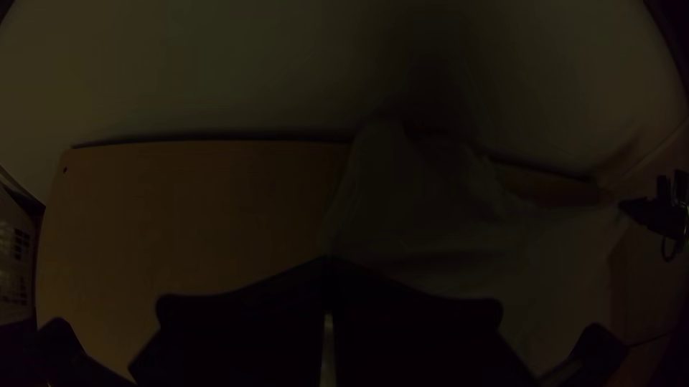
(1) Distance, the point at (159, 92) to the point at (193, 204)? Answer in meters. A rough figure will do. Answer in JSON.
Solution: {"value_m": 0.11}
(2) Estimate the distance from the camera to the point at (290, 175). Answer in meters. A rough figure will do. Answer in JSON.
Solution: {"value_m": 0.22}
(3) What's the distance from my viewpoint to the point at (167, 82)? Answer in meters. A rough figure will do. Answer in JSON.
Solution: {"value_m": 0.16}
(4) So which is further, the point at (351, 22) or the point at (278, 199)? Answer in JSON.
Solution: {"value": "point at (278, 199)"}
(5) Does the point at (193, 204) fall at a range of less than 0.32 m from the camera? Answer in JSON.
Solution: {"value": true}
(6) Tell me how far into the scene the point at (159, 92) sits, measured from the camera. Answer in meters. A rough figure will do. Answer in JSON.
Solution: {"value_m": 0.17}
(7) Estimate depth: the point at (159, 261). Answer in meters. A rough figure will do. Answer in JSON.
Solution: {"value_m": 0.17}
